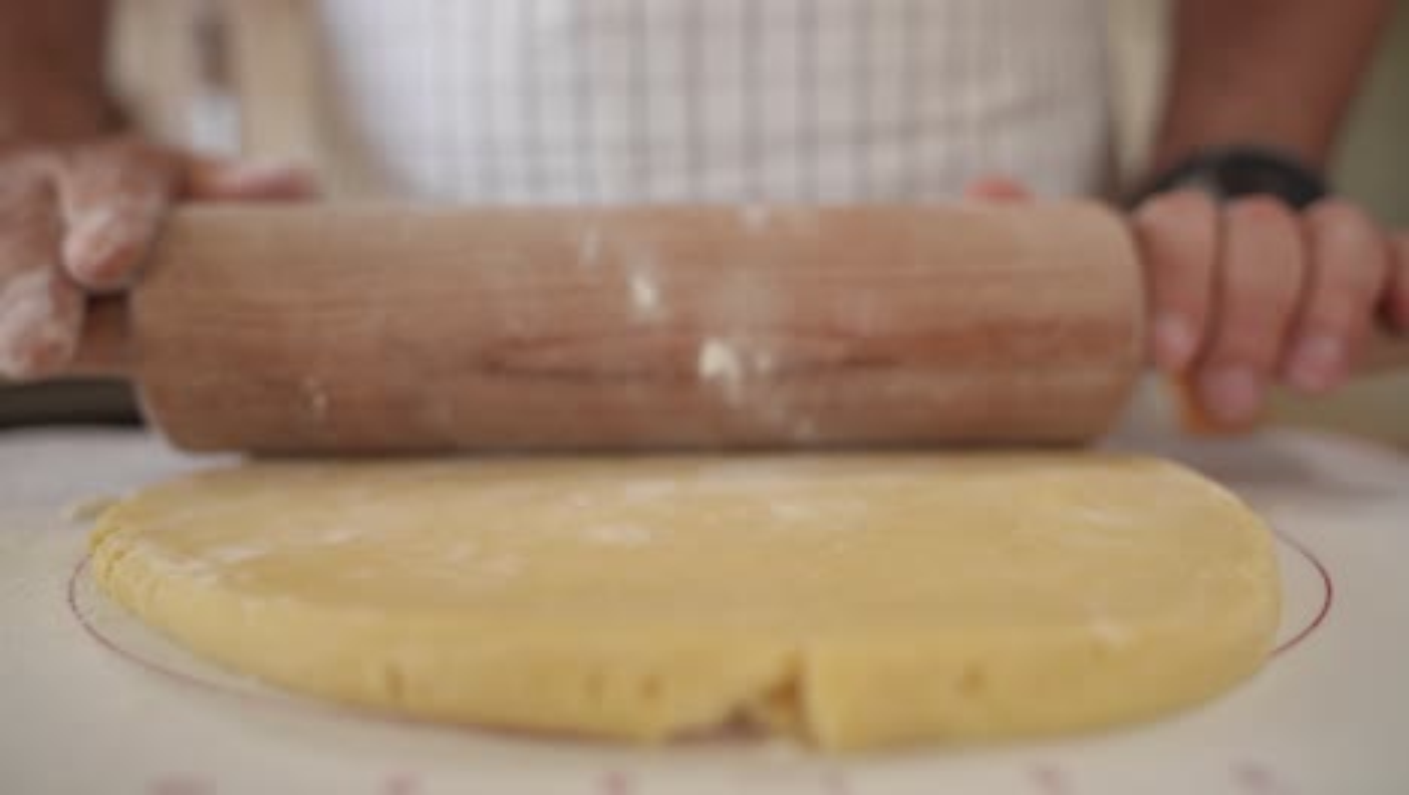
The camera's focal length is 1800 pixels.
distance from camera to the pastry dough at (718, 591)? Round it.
37cm
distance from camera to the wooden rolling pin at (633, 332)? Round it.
46cm
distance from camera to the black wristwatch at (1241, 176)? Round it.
58cm
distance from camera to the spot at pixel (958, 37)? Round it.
61cm
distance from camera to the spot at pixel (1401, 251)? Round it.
50cm
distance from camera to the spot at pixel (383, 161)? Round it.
65cm
